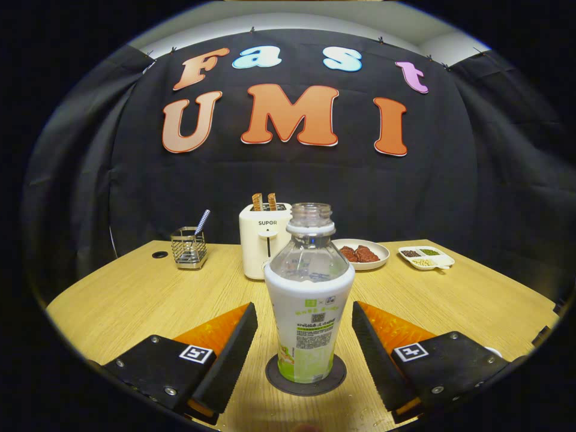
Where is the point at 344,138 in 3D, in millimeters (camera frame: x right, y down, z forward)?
(194, -316, 628)

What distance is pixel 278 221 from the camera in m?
0.35

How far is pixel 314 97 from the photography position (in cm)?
59.6

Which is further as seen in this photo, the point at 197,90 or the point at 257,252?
the point at 197,90

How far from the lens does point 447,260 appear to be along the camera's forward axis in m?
0.38

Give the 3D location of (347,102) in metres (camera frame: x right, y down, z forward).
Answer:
(0.213, -0.501, 0.605)

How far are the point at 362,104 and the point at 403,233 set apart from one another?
62.0 centimetres

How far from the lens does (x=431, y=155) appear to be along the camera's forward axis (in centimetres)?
65.5

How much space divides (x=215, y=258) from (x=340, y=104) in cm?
72.2

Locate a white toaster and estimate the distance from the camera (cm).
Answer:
(264, 240), 35.1 cm

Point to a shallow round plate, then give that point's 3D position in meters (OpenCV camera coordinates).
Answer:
[374,265], at (0.187, 0.123, 0.385)

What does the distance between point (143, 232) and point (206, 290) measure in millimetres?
606

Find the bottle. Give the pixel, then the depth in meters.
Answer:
(309,300), 0.090 meters

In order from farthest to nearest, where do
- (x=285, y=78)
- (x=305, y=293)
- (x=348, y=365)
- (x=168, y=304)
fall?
(x=285, y=78) → (x=168, y=304) → (x=348, y=365) → (x=305, y=293)

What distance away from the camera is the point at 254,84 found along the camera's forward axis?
1.929ft

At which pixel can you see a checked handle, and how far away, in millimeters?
[202,222], 489 millimeters

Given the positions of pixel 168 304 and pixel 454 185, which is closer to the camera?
pixel 168 304

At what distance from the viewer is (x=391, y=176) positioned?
66.0 cm

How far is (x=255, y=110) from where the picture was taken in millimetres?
602

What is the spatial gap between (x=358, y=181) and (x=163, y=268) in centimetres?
67.7

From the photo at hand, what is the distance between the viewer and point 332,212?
2.204ft

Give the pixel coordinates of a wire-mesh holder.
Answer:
[188,247]

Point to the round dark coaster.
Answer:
(306, 389)
